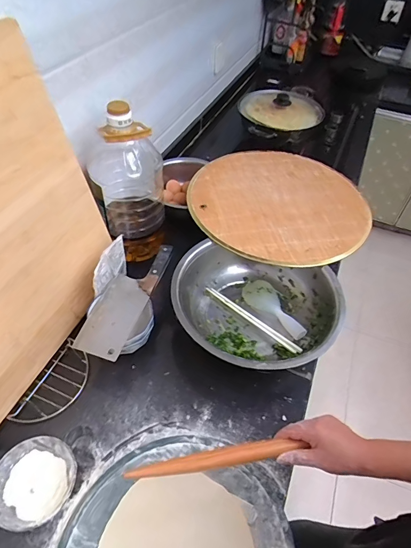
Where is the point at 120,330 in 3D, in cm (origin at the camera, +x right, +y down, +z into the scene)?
(-15.9, 10.5, 66.8)

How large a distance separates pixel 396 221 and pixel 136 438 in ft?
6.505

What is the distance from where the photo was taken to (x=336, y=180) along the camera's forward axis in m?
0.969

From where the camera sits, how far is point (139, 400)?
2.179ft

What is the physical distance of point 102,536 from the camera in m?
0.506

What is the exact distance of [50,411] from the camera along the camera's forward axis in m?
0.644

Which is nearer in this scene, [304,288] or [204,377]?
[204,377]

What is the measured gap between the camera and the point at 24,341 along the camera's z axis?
2.037 ft

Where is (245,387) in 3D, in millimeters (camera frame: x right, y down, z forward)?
(77, 219, 690)

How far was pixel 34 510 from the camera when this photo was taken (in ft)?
1.760

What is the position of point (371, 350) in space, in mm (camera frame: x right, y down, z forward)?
(773, 354, 1661)

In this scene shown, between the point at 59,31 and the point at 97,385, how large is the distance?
0.657m

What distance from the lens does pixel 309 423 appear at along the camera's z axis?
1.689 ft

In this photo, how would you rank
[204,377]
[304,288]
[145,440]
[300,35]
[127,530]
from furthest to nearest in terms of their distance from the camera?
[300,35], [304,288], [204,377], [145,440], [127,530]

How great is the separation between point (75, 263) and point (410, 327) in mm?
1668

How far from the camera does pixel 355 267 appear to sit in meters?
1.953

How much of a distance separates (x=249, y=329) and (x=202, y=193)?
1.220ft

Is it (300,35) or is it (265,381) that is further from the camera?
(300,35)

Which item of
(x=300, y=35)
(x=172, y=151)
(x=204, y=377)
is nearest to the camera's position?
(x=204, y=377)

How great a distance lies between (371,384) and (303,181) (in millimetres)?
1117

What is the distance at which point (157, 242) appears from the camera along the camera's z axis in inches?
35.73

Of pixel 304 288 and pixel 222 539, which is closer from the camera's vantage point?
pixel 222 539

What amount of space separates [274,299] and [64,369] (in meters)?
0.470
